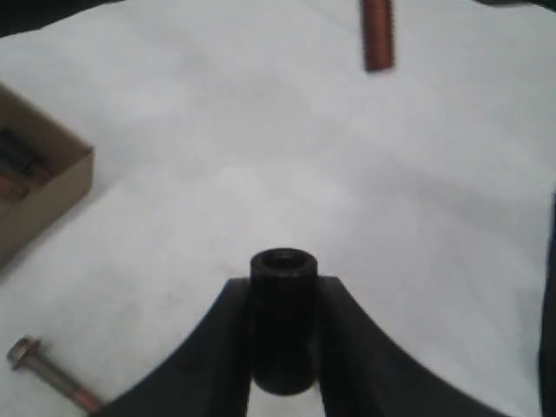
What's the spatial distance between the black sleeve seen at column 283, row 347 and the spot at column 63, row 120?
It's about 16.3 inches.
What's nearer the camera in this picture, the black sleeve seen at column 283, row 347 or the spot at column 63, row 120?
The black sleeve seen at column 283, row 347 is nearer the lens.
I need to know: is the spot at column 23, row 289 over 8.3 inches from the camera? True or false?
true
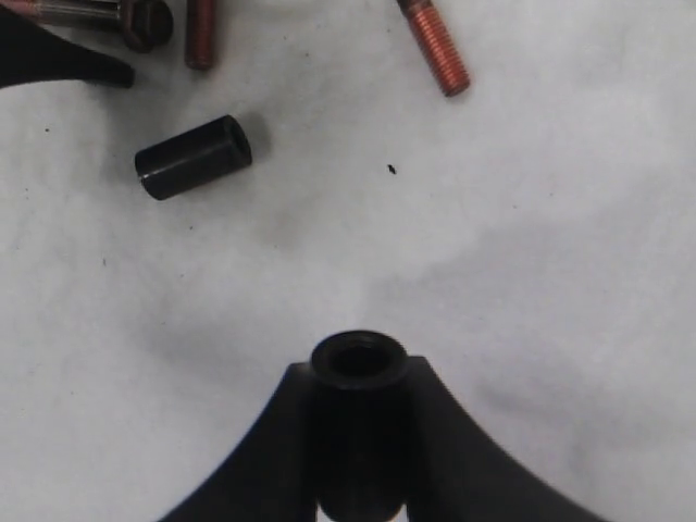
What's the spatial distance between the spot at column 160, row 123 and the black held sleeve seen at column 359, row 445?
It's about 5.2 inches.
What's nearer the camera in this picture, the spot at column 322, row 438 or the spot at column 583, row 134?
The spot at column 322, row 438 is nearer the lens.
I need to know: is the spot at column 59, row 244 over 10 inches from the camera? True or false?
false
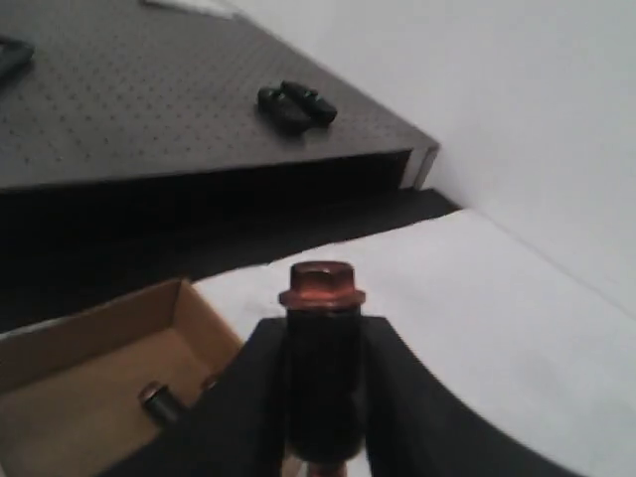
What's the spatial distance between the spot at column 356, row 393 and the black sleeve seen at column 320, row 383?
It's about 0.3 inches.
What's nearer the camera in this picture, the spot at column 485, row 414 or the spot at column 293, row 307?
The spot at column 293, row 307 is nearer the lens.
I need to know: is the black sleeve seen at column 320, row 383 over 2 inches from the camera? True or false?
true
